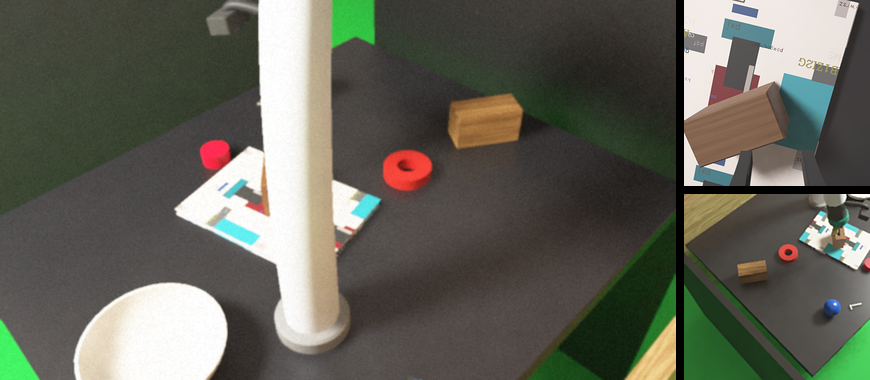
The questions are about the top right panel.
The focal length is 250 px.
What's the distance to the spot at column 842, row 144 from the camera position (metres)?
About 0.254 metres
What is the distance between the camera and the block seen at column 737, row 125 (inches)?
About 7.4 inches
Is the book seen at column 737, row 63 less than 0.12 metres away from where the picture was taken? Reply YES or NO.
NO
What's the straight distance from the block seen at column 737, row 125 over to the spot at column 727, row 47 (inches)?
About 3.3 inches
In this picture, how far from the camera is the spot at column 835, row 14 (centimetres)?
About 22.4 centimetres
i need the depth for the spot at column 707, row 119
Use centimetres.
About 18.8 centimetres
